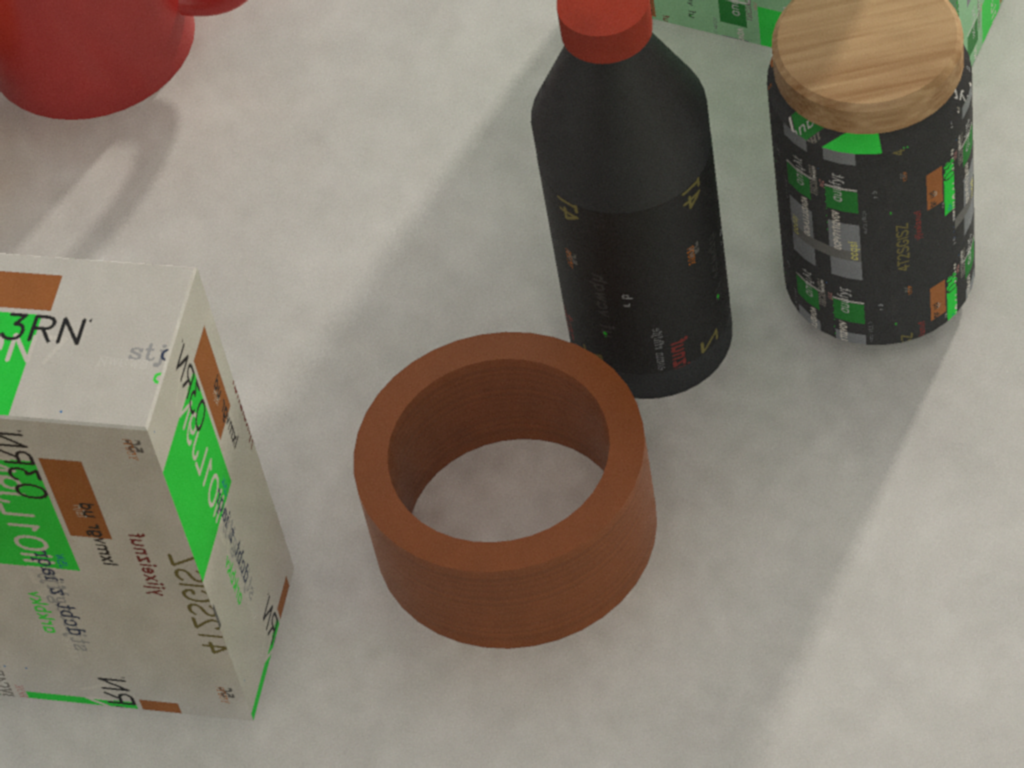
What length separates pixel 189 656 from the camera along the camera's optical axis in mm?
1071

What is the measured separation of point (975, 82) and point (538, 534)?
282mm

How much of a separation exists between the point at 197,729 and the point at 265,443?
0.119 metres

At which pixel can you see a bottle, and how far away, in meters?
(633, 199), 1.071 meters

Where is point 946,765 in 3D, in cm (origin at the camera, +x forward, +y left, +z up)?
(105.7, -14.2, -12.5)

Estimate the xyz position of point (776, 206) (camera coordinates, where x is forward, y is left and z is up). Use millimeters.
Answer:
(1206, -99, 66)

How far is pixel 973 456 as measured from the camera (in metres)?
1.128

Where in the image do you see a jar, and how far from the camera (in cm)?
(873,165), 107.5 cm

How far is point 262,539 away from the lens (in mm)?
1093

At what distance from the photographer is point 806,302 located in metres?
1.155

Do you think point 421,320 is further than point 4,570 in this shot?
Yes

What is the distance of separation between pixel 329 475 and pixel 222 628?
11.6 centimetres

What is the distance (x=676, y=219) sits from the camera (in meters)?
1.086

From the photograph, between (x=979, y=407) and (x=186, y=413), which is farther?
(x=979, y=407)

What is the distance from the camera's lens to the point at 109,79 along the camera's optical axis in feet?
4.136

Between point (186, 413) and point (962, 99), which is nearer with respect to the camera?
point (186, 413)

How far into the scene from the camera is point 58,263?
39.63 inches

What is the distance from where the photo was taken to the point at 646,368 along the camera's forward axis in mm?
1145

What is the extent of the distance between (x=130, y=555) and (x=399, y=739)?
0.123m
